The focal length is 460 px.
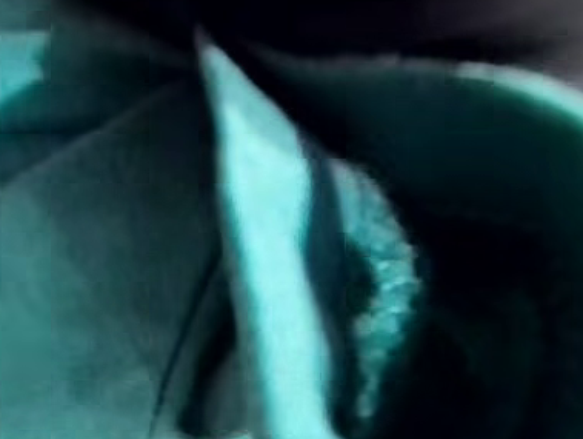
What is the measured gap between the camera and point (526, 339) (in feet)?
0.221

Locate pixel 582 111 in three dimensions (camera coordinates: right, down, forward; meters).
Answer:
(0.036, -0.013, 0.063)

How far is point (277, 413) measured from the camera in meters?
0.049

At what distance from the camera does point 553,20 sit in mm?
88

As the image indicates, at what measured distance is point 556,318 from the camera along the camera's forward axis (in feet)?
0.217

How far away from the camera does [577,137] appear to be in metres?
0.063

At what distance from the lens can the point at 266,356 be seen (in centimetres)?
5.3

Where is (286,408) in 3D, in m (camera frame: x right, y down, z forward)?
(-0.001, 0.021, 0.050)

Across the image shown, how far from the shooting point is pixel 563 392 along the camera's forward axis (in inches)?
2.75

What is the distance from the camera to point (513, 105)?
65 millimetres

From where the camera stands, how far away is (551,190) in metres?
0.066
